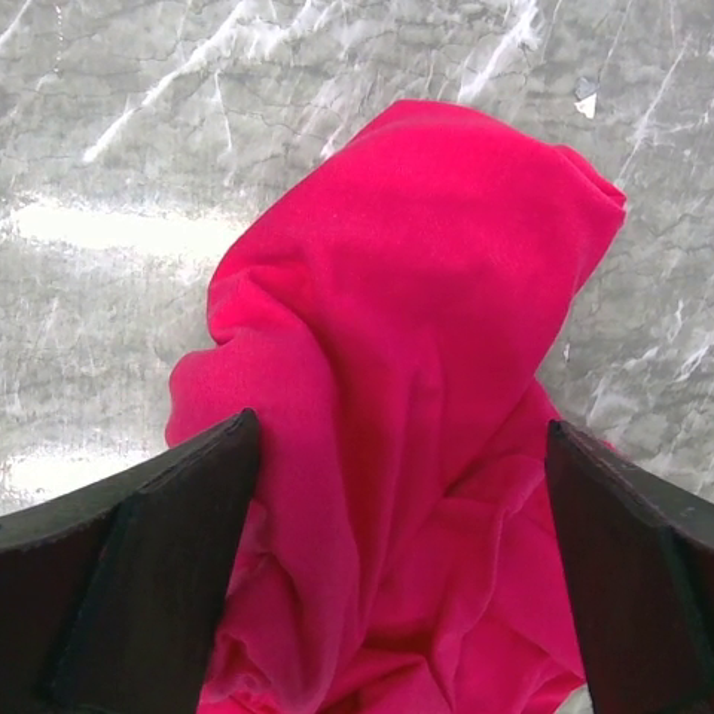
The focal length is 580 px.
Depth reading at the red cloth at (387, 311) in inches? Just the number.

7.4

